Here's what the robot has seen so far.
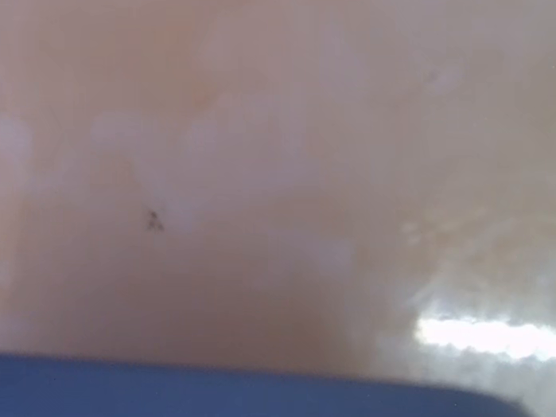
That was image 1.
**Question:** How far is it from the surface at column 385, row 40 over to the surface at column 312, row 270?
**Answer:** approx. 3cm

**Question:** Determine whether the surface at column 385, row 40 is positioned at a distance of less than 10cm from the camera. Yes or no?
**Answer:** yes

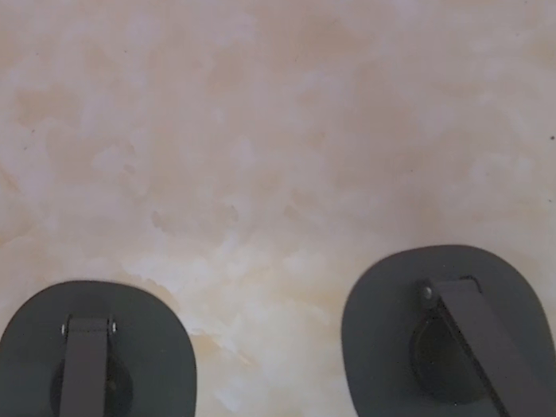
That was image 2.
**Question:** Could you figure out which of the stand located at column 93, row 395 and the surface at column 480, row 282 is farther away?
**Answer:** the surface at column 480, row 282

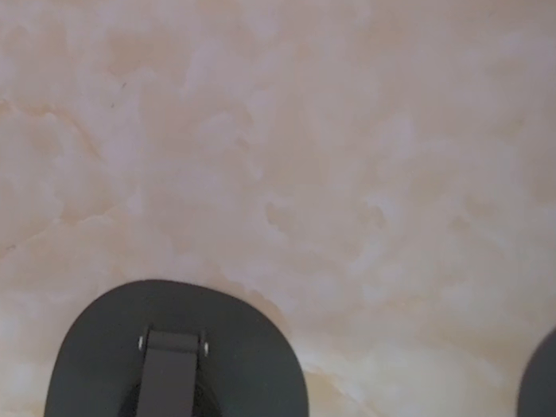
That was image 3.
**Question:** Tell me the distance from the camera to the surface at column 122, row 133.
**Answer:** approx. 18cm

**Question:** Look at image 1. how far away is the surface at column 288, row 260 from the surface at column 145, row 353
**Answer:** approx. 3cm

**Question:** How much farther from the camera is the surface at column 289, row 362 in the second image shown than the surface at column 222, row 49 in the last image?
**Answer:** 3cm

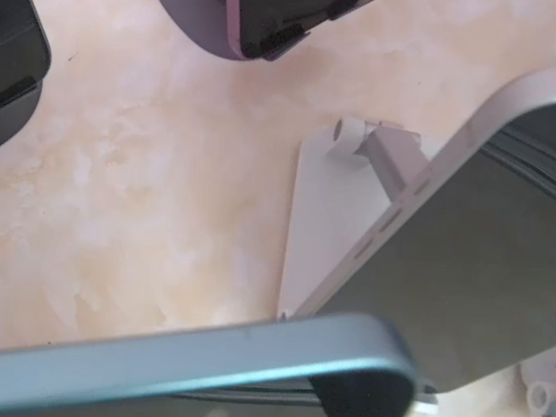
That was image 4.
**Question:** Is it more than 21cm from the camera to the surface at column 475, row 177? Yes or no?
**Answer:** no

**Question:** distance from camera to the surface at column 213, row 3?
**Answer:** approx. 27cm

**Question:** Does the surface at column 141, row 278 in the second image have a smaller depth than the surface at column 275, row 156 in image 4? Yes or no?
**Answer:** yes

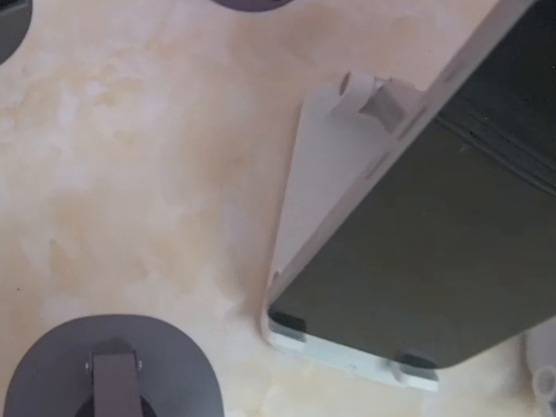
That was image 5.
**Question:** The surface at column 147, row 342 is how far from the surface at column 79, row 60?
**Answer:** approx. 12cm

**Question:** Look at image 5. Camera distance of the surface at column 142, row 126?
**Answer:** approx. 22cm

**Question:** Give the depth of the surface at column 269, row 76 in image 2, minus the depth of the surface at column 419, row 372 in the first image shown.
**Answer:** 16cm

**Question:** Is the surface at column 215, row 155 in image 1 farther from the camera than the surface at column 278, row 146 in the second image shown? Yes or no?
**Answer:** no

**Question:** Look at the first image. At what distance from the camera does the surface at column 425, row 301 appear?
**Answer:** approx. 8cm

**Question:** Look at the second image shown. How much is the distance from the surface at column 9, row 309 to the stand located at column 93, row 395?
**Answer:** approx. 6cm

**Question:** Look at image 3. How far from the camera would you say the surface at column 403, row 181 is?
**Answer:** approx. 18cm

